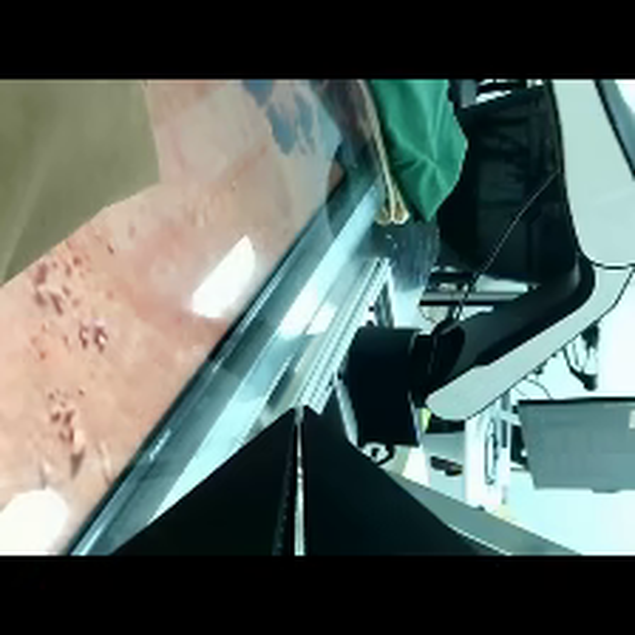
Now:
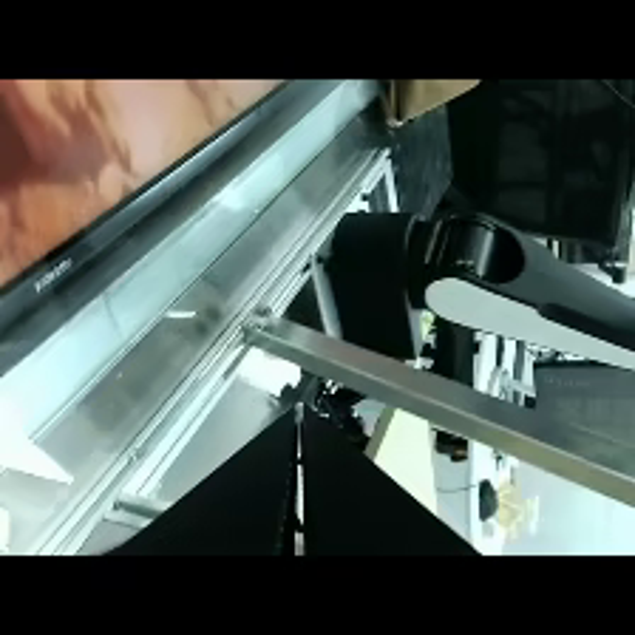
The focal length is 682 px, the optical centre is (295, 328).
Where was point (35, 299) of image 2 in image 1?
[150, 470]
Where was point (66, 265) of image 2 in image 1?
[167, 438]
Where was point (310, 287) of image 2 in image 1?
[333, 402]
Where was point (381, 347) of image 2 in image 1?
[390, 439]
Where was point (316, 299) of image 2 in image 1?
[338, 411]
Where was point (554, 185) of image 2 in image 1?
[531, 238]
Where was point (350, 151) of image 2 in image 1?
[357, 268]
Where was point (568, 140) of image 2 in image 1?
[542, 199]
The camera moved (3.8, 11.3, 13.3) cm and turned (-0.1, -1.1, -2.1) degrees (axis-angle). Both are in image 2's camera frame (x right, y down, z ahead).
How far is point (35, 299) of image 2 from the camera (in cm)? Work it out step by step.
Match in image 1: (150, 470)
Lens distortion: small
With the camera's turn undone = (150, 470) rotated by (0.1, 1.1, 2.1) degrees = (159, 463)
Disparity in y = 463 − 299 = 164 px
Pixels from centre = 463 − 328 = 135 px
Depth = (focal length × move down − pixels from centre × move ahead) / disparity = (682 × 11.3 − 135 × 13.3) / 164 = (7706.6 − 1795.5) / 164 = 5911.1 / 164 = 36.0 cm
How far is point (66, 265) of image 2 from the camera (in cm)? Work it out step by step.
Match in image 1: (167, 438)
Lens distortion: small
With the camera's turn undone = (167, 438) rotated by (0.1, 1.1, 2.1) degrees = (177, 432)
Disparity in y = 432 − 265 = 167 px
Pixels from centre = 432 − 328 = 104 px
Depth = (focal length × move down − pixels from centre × move ahead) / disparity = (682 × 11.3 − 104 × 13.3) / 167 = (7706.6 − 1383.2) / 167 = 6323.4 / 167 = 37.9 cm
